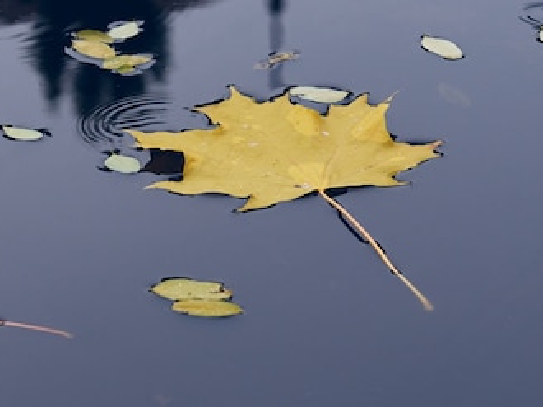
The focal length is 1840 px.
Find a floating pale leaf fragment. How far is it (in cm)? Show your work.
Location: (190, 289)
Endpoints: (152, 287), (231, 292)
Size in pixels = √((231 − 152)² + (292 − 287)²) = 79 px
Physical size ≈ 3.6 cm
Depth = focal length × physical size / size in pixels = 1840 × 3.6 / 79 = 83.8 cm
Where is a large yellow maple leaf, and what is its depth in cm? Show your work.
Location: (288, 154)
Endpoints: (127, 130), (433, 157)
Size in pixels = √((433 − 127)² + (157 − 130)²) = 307 px
Physical size ≈ 15.5 cm
Depth = focal length × physical size / size in pixels = 1840 × 15.5 / 307 = 92.9 cm
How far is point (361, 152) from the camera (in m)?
0.93
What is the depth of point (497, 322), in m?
0.83
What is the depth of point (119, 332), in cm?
82.7
